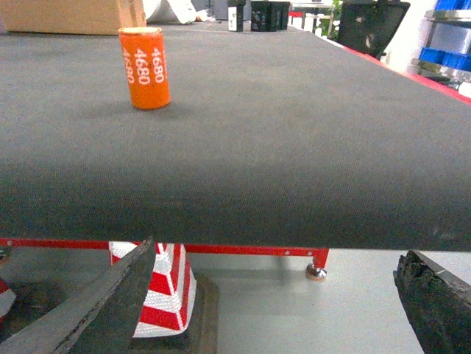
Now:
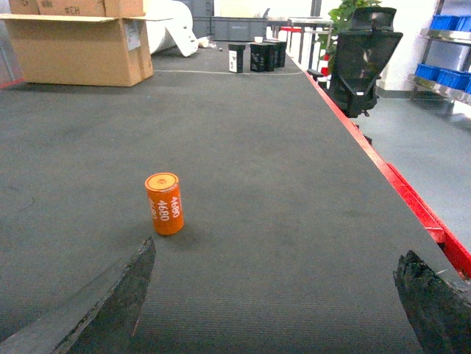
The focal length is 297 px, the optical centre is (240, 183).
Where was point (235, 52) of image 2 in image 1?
[234, 8]
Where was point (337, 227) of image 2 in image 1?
[364, 107]
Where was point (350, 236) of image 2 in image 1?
[382, 113]
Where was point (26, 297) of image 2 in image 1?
out of view
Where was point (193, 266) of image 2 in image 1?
[179, 129]
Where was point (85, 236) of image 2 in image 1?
[42, 109]
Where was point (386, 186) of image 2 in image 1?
[416, 86]
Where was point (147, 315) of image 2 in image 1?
[112, 169]
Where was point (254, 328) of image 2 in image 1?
[262, 183]
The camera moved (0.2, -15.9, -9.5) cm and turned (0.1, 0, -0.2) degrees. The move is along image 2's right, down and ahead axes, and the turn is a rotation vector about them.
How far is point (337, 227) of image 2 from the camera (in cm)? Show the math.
Same point in image 1: (364, 107)
Lens distortion: small
With the camera's turn undone = (364, 107) rotated by (-0.1, 0, 0.2) degrees = (364, 108)
Parallax in y = 108 − 227 = -119 px
Pixels from centre = 108 − 183 = -75 px
Depth = (focal length × move down − pixels from centre × move ahead) / parallax = (297 × (-15.9) − (-75) × (-9.5)) / (-119) = (-4722.3 − 712.5) / (-119) = -5434.8 / (-119) = 45.7 cm
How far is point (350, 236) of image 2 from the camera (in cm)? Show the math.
Same point in image 1: (382, 113)
Lens distortion: small
With the camera's turn undone = (382, 113) rotated by (-0.1, 0, 0.2) degrees = (382, 114)
Parallax in y = 114 − 236 = -122 px
Pixels from centre = 114 − 183 = -69 px
Depth = (focal length × move down − pixels from centre × move ahead) / parallax = (297 × (-15.9) − (-69) × (-9.5)) / (-122) = (-4722.3 − 655.5) / (-122) = -5377.8 / (-122) = 44.1 cm
